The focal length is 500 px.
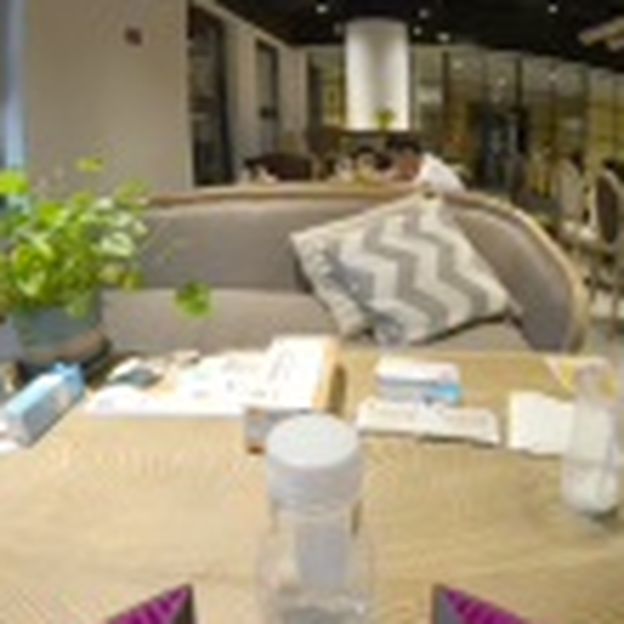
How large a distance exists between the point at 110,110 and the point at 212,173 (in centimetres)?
193.3

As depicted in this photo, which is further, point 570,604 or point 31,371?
point 31,371

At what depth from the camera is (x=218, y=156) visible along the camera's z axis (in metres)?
4.365

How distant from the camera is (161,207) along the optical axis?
63.59 inches

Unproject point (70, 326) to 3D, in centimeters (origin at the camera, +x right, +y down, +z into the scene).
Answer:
(-29.7, 0.7, 56.6)

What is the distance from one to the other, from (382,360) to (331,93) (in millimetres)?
6146

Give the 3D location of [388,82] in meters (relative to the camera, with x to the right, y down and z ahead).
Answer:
(0.774, -2.434, 4.742)

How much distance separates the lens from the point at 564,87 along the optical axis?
206.80 inches

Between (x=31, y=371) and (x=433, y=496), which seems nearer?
(x=433, y=496)

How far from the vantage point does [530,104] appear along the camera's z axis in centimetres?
544.6

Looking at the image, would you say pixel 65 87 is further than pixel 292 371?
Yes

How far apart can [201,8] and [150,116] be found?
58.79 inches

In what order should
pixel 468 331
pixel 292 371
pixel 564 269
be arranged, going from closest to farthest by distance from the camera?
pixel 292 371 → pixel 564 269 → pixel 468 331

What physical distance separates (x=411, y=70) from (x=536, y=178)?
2.127 meters

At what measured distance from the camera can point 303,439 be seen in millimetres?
193

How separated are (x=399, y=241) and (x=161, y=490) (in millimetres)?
1050

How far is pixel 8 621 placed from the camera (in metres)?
0.249

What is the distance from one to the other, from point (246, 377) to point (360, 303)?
0.735m

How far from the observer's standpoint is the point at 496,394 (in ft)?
1.788

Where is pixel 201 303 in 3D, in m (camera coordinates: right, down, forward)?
(-0.140, -0.014, 0.623)

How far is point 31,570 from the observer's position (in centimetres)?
29.9

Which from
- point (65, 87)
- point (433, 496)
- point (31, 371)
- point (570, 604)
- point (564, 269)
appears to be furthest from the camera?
point (65, 87)

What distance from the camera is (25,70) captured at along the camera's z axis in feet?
5.178
